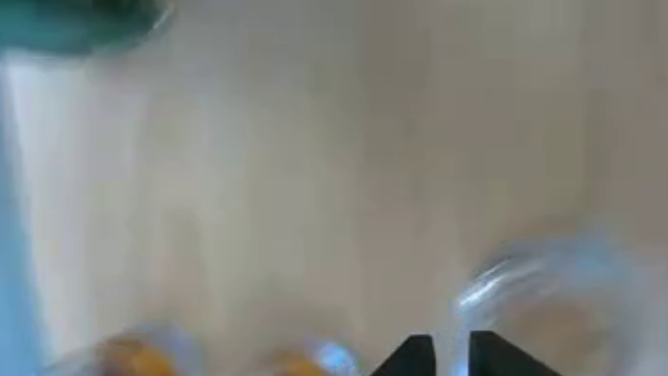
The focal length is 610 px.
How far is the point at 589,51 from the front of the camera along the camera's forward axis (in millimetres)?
203

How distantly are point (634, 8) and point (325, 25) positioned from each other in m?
0.102

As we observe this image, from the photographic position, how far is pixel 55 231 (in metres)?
0.228

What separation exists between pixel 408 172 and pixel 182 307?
0.092 metres

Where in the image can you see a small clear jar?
[550,301]

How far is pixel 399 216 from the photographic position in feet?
0.605

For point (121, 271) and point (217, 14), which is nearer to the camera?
point (217, 14)

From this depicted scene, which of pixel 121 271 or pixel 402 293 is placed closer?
pixel 402 293

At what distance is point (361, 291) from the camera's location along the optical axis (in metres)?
0.190

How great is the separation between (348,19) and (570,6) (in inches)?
3.08

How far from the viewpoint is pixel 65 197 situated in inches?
8.87

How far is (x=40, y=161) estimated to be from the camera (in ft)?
0.745

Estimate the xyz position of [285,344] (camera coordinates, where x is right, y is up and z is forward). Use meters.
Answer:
(-0.016, -0.052, 0.200)

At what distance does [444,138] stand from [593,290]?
80mm

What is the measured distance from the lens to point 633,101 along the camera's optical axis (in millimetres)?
199

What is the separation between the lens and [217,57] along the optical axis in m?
0.200

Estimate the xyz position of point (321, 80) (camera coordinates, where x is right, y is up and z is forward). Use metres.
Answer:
(-0.003, 0.032, 0.190)
